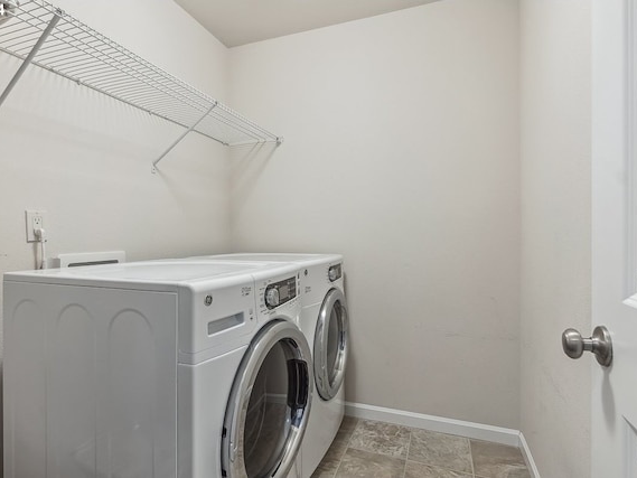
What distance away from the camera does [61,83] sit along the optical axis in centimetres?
132

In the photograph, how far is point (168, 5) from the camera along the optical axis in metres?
1.84

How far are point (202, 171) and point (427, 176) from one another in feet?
4.57

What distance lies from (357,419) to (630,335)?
1.85 m

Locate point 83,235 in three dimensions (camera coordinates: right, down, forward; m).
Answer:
(-0.99, -0.01, 1.39)

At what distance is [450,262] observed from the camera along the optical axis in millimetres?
1919

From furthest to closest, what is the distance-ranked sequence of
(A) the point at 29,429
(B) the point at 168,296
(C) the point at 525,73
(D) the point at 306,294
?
(C) the point at 525,73
(D) the point at 306,294
(A) the point at 29,429
(B) the point at 168,296

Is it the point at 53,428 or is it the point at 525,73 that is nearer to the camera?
the point at 53,428

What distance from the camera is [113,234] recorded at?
1528 millimetres

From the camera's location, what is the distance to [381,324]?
6.71ft

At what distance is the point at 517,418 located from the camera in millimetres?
1823

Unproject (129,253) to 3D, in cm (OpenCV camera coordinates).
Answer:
(-92, 7, 161)

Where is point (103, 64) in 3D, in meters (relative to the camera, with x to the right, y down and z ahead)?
(-0.87, -0.70, 1.33)

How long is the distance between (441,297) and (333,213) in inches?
32.2

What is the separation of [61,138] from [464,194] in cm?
194

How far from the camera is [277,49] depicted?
228 cm

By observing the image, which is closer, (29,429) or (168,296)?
(168,296)

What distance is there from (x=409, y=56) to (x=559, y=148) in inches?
45.0

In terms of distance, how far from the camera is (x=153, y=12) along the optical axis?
1.74m

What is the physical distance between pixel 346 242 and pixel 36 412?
62.9 inches

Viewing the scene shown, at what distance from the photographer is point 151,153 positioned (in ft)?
5.76

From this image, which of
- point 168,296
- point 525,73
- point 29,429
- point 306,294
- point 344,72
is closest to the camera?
point 168,296
